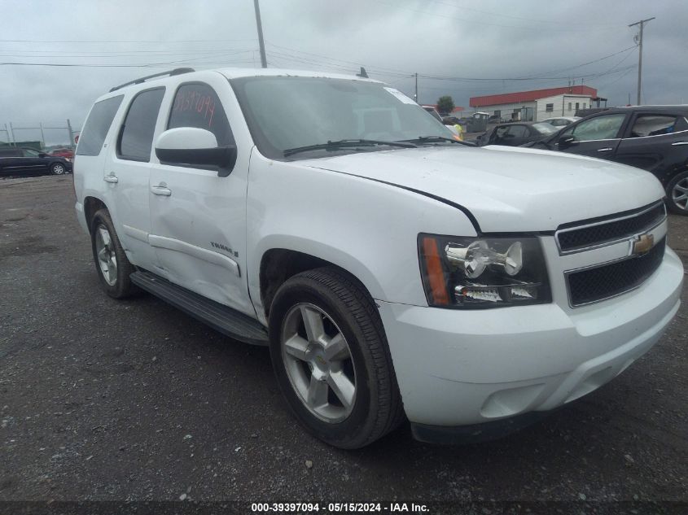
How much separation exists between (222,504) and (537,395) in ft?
4.32

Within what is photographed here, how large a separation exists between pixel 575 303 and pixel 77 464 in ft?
7.44

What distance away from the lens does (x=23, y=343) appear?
3879 mm

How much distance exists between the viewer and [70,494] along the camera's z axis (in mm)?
2254

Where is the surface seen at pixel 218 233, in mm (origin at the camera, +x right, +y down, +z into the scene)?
(-679, -128, 2889)

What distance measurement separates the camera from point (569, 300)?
1.93 m

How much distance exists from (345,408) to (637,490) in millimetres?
1219

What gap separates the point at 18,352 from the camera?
3725 millimetres

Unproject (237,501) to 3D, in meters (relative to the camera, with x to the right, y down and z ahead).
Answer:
(-0.44, 1.00, 2.18)

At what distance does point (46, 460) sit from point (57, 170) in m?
25.7

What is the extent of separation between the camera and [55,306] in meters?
4.69

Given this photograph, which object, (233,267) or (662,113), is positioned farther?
(662,113)

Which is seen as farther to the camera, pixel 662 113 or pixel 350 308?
pixel 662 113

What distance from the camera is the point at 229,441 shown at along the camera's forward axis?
102 inches

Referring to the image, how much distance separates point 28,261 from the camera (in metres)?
6.49

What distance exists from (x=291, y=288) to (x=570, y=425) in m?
1.53

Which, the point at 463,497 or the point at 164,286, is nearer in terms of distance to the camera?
the point at 463,497

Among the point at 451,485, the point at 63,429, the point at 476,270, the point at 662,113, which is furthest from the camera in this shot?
the point at 662,113

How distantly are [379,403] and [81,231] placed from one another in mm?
7839

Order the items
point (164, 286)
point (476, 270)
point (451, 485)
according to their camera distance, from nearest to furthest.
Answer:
point (476, 270)
point (451, 485)
point (164, 286)

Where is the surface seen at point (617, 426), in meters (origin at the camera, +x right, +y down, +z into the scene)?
(1.32, 0.82, 2.57)

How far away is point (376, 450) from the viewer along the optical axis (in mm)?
2461

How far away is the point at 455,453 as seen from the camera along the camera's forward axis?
2.45 meters
